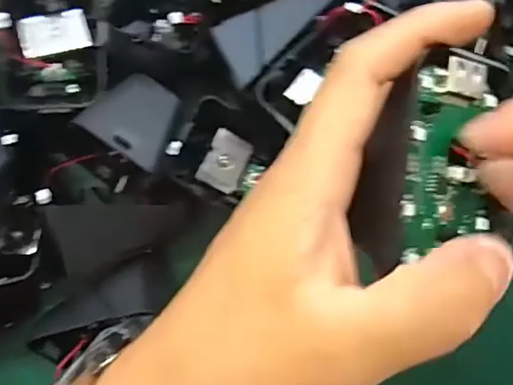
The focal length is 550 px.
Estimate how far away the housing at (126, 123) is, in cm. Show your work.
Edge pixels: (78, 114), (156, 168)
True size ≈ 4.1 cm
Apparent size = √((156 - 78)² + (168 - 114)²) = 95 px
Depth = focal length · true size / apparent size = 550 · 4.1 / 95 = 23.7 cm
